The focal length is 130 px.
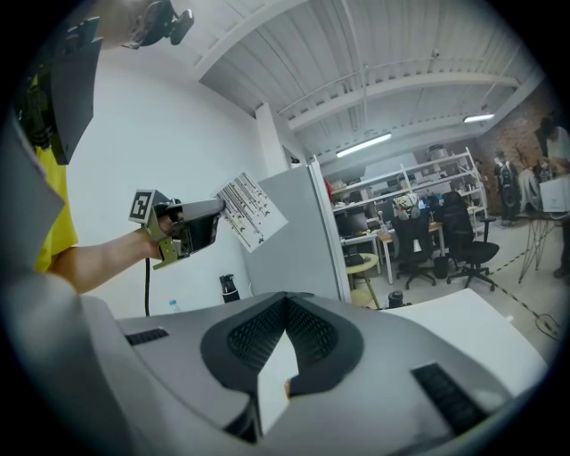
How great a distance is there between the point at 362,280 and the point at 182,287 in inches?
91.42

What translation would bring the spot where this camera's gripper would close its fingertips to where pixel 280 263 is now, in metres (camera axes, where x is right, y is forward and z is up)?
(-0.019, 0.599, -0.141)

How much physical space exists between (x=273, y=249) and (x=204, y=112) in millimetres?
1233

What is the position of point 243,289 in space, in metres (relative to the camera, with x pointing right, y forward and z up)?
(-0.279, 0.818, -0.409)

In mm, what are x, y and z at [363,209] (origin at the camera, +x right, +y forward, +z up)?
(1846, 2908, 411)

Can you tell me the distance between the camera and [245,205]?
0.236 metres

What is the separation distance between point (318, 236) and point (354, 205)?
100.01 inches

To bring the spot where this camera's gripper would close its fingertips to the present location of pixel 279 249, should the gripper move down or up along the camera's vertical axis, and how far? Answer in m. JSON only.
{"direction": "down", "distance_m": 0.068}

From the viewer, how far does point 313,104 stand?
1571 mm

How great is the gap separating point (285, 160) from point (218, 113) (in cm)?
81.2

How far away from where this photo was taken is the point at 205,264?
2.152ft

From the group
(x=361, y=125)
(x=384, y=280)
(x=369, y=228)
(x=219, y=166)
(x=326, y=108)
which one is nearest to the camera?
(x=219, y=166)

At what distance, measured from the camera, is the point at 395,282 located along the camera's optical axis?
61.49 inches

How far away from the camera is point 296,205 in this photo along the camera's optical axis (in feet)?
2.195

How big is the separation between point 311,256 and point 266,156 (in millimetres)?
1277

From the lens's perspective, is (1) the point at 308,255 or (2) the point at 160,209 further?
(1) the point at 308,255

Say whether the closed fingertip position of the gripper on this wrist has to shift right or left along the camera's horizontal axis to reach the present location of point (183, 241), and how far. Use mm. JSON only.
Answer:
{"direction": "left", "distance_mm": 187}

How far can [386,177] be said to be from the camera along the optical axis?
2.367 m

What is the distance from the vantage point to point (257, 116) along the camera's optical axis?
1.463m

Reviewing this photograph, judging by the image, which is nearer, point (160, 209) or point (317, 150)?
point (160, 209)

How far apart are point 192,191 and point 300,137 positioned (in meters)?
2.401

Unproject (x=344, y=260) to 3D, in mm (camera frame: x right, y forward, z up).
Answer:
(270, 583, -155)

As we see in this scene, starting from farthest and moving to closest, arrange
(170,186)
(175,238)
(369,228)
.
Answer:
1. (369,228)
2. (170,186)
3. (175,238)

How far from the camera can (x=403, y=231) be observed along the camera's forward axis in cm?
138.8

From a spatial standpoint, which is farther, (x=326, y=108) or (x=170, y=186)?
(x=326, y=108)

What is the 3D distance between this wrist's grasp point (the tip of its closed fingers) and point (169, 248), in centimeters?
21.4

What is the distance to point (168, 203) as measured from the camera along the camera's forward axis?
200 millimetres
